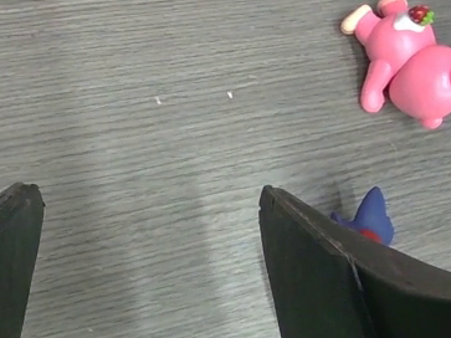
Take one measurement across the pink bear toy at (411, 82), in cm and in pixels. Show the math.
Actual size ≈ 6.9 cm
Endpoints: (362, 5), (439, 125)
Apparent size = √((439 - 362)² + (125 - 5)²) = 143 px
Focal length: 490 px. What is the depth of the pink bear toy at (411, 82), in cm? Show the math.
Distance = focal length × actual size / apparent size = 490 × 6.9 / 143 = 23.6 cm
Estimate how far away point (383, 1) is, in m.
0.244
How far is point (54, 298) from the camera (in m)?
0.199
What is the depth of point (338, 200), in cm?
23.2
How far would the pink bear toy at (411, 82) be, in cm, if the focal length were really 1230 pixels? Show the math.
Distance = focal length × actual size / apparent size = 1230 × 6.9 / 143 = 59.3 cm
